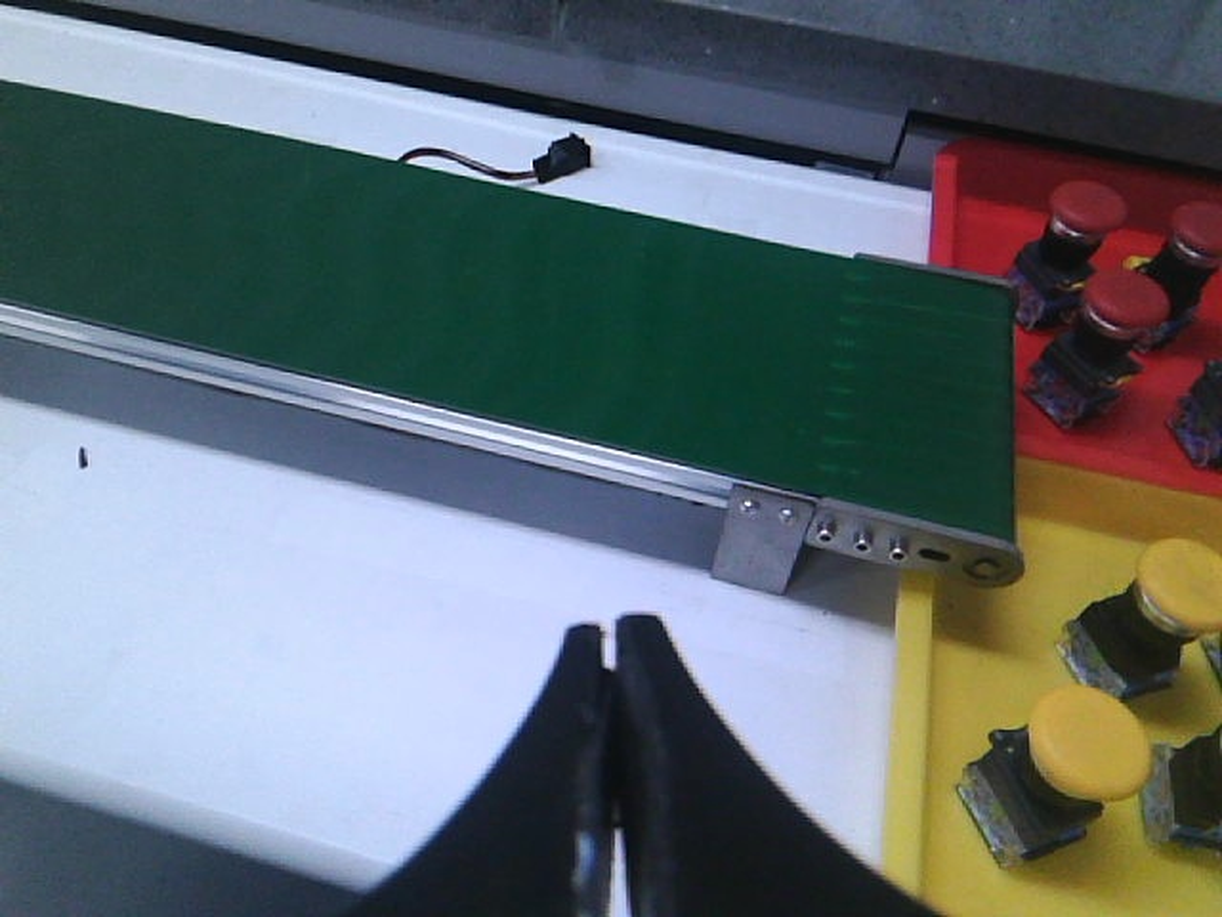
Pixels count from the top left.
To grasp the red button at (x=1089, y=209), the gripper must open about 1.4 in.
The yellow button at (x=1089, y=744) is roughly 1.5 in across.
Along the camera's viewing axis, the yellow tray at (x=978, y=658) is 15.8 in out.
